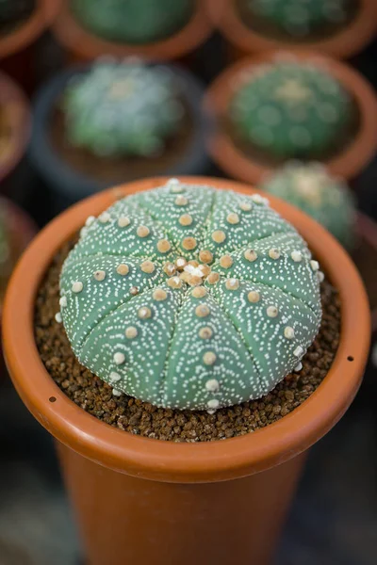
Taking depth into account, what's the distance between the small cactus seedling @ (190, 298) and the blurred pot in background @ (117, 126) (inches)? 6.3 inches
Taking depth into account, what's the distance between the black plastic pot @ (85, 185) and the point at (311, 477) (inches)? 5.6 inches
Taking depth into account, what's the distance between the point at (98, 14) and the point at (290, 75) (inches)? 3.7 inches
Which is farther out, the blurred pot in background @ (117, 126) or the small cactus seedling @ (190, 298)? the blurred pot in background
Range to the black plastic pot @ (85, 185) (inches)? 16.5 inches
What's the distance from my viewpoint to the point at (340, 455) (inches)? 15.5 inches
I want to know how far the point at (290, 75) is from the camera. Answer in inches. 16.8 inches
